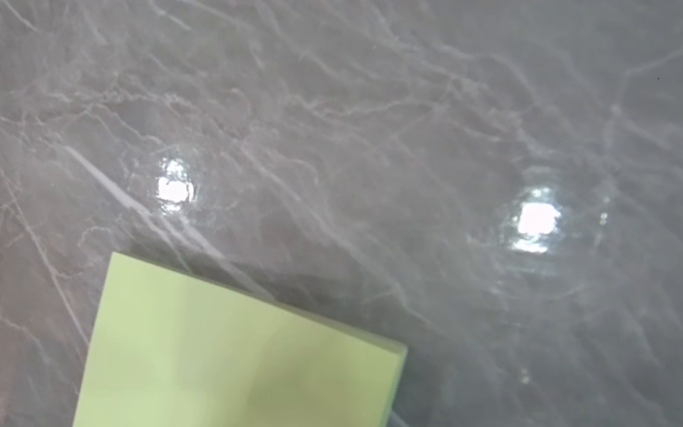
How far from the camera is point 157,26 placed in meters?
0.132

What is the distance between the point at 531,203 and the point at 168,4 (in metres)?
0.101

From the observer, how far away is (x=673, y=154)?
11.9cm

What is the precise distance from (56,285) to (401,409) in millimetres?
100

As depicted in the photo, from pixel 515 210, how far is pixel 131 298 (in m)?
0.093

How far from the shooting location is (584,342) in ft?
0.383

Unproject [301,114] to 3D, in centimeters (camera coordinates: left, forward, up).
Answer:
(1.1, 12.6, 2.2)

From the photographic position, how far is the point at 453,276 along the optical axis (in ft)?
0.394

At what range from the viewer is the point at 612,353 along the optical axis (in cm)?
11.6

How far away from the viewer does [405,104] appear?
12.4 cm

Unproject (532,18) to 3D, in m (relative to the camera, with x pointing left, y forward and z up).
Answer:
(-0.039, 0.123, 0.038)

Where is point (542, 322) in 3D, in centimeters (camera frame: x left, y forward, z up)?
(-4.2, 11.8, -2.3)

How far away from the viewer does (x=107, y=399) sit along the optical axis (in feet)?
0.387

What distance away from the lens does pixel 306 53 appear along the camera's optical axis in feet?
0.418

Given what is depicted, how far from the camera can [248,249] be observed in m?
0.125

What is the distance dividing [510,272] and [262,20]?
82 mm

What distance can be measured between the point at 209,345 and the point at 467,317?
0.061 metres

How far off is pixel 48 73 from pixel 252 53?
0.204 ft
